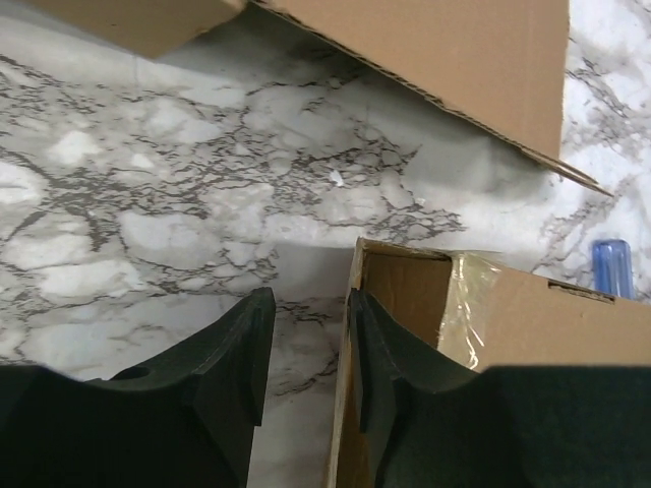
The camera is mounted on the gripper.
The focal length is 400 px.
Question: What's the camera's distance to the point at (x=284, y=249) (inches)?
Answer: It's roughly 7.4 inches from the lens.

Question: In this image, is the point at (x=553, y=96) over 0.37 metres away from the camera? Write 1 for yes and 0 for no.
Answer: 0

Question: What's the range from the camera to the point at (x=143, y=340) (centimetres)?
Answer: The point at (x=143, y=340) sits about 16.2 centimetres away.

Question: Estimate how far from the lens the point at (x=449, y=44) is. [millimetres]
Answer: 183 millimetres.

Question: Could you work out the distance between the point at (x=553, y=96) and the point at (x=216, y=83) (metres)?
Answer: It's about 0.219 metres.

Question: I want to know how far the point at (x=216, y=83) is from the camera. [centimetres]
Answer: Looks like 17.2 centimetres.

